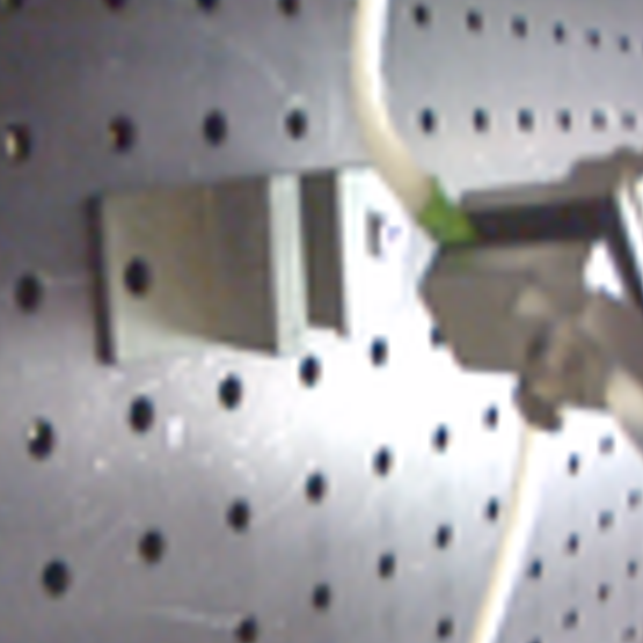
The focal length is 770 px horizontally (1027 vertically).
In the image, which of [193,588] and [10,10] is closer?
[10,10]

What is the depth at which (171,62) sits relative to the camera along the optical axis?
0.180m

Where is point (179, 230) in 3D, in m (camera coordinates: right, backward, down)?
(-0.034, -0.180, -0.016)

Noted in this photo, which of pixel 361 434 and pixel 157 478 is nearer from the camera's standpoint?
pixel 157 478

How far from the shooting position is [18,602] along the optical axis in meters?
0.163

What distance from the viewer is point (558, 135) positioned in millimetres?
276

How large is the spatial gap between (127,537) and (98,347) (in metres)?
0.036

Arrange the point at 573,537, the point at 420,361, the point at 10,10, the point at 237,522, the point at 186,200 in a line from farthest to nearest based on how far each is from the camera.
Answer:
the point at 573,537 > the point at 420,361 > the point at 237,522 > the point at 186,200 > the point at 10,10

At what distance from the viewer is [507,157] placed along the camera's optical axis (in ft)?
0.845

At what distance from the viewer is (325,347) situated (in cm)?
21.3

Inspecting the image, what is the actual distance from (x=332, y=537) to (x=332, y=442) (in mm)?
21

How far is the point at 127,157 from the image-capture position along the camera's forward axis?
17.5cm

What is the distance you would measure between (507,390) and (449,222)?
143mm

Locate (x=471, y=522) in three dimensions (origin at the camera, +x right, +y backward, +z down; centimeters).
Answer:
(5.1, -25.4, 5.1)

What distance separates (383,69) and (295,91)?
0.107ft

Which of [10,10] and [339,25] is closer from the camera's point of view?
[10,10]

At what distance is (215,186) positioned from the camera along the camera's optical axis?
182 mm

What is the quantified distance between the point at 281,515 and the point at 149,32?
101 millimetres

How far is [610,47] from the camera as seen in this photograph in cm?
29.7

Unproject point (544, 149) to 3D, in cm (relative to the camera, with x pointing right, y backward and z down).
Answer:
(8.2, -27.0, -4.7)

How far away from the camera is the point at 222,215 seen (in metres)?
0.181

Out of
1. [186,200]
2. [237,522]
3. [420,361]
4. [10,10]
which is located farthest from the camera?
[420,361]

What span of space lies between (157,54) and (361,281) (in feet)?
0.209
